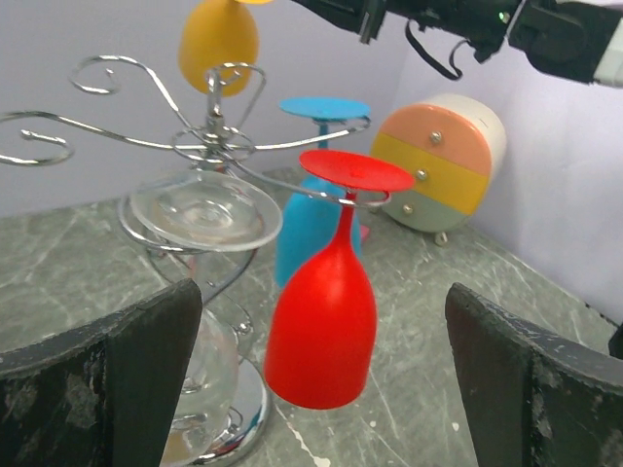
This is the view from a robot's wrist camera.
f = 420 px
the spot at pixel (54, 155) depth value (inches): 27
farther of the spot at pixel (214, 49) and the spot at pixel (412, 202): spot at pixel (412, 202)
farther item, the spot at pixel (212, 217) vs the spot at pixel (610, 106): spot at pixel (610, 106)
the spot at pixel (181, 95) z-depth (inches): 29
